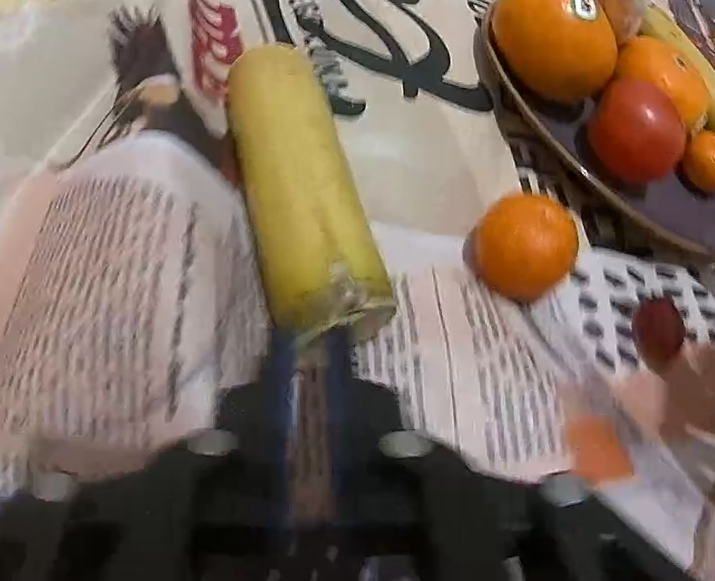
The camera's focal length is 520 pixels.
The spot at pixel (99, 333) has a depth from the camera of 12.0 cm.
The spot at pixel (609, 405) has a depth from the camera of 16.4 cm.
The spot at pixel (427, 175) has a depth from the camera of 19.5 cm.
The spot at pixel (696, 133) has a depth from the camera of 22.4 cm.
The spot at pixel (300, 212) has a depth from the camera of 14.9 cm.
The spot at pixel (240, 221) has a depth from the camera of 16.1 cm.
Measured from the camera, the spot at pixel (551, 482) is 7.9 cm away.
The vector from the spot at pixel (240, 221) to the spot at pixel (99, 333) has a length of 6.0 cm.
